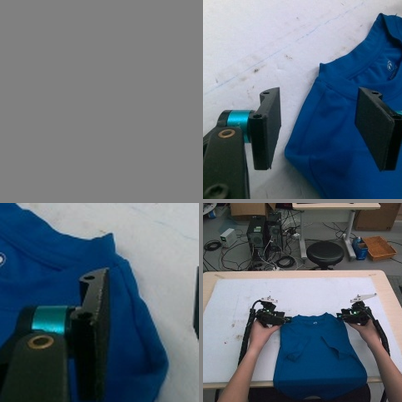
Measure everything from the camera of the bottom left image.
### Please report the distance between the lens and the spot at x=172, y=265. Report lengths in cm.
Approx. 15.5cm.

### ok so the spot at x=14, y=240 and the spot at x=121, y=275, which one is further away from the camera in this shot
The spot at x=14, y=240.

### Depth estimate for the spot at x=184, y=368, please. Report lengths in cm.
Approx. 12.8cm.

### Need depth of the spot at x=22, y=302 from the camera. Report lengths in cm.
Approx. 15.4cm.

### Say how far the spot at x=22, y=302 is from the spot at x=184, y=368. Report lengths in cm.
Approx. 8.5cm.

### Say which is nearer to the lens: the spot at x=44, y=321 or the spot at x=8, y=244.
The spot at x=44, y=321.

